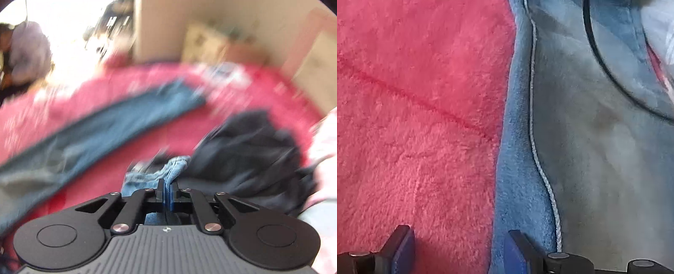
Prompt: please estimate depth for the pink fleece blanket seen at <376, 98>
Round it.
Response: 19 centimetres.

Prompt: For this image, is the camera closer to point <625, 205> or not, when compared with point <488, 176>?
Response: No.

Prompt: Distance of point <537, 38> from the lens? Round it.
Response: 27 centimetres.

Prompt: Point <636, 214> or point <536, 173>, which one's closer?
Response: Point <536, 173>.

